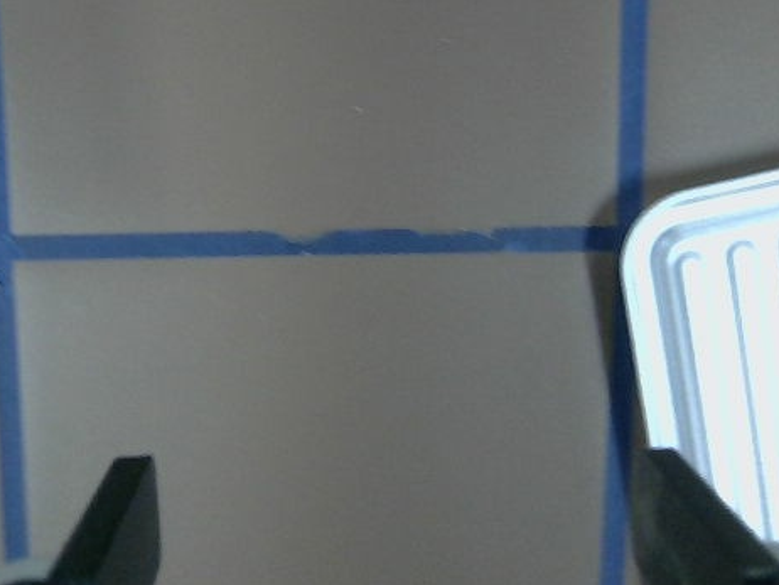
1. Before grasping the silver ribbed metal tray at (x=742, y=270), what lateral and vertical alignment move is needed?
Correction is 5.7 inches to the right and 0.4 inches up.
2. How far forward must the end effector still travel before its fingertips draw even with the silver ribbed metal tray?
5.6 inches.
